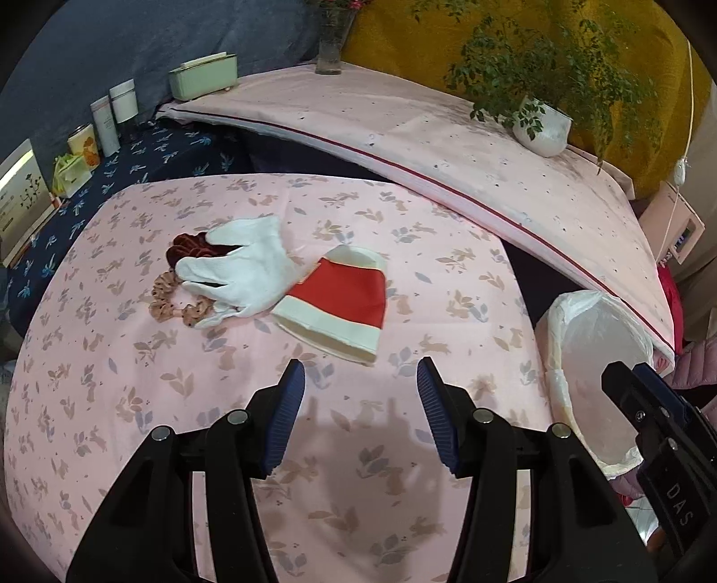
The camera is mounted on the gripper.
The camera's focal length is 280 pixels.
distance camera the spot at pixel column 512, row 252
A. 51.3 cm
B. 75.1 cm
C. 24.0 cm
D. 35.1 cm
D. 35.1 cm
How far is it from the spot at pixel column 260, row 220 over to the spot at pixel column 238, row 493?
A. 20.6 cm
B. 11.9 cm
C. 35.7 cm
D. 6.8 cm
A. 20.6 cm
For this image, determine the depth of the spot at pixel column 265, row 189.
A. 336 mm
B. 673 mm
A. 336 mm
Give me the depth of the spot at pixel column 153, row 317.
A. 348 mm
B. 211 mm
B. 211 mm
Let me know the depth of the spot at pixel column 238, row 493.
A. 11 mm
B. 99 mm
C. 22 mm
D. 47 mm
D. 47 mm
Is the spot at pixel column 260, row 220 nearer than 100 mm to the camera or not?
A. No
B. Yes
A. No
